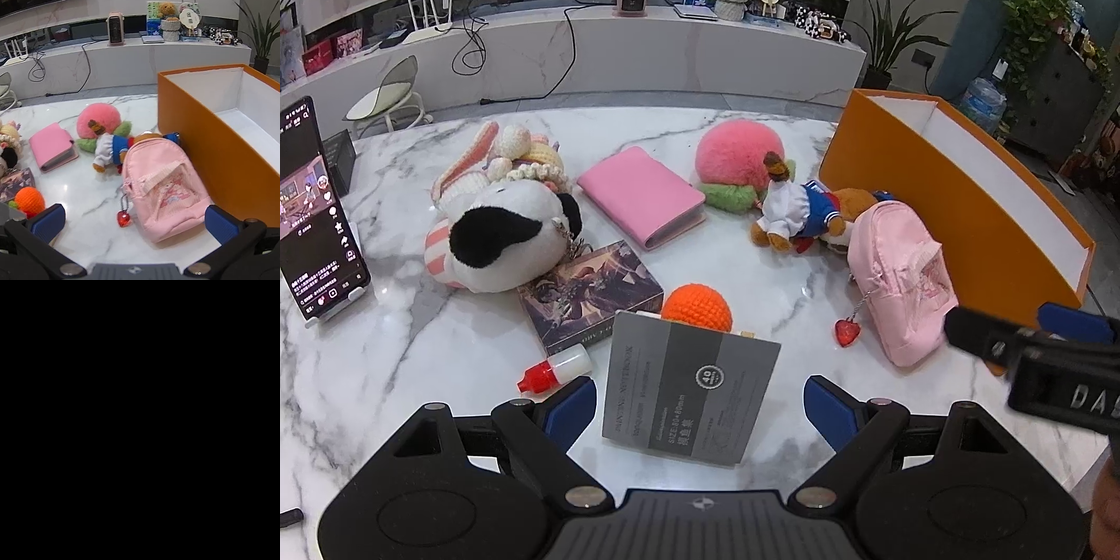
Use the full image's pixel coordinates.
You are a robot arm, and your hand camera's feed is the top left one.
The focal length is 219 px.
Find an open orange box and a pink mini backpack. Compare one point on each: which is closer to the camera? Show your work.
Open orange box: at (250, 159), depth ≈ 20.2 cm
Pink mini backpack: at (163, 188), depth ≈ 25.0 cm
Depths: 20.2 < 25.0
Closer to the camera: open orange box
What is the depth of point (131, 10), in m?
1.38
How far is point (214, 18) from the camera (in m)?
1.43
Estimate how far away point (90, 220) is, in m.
0.28
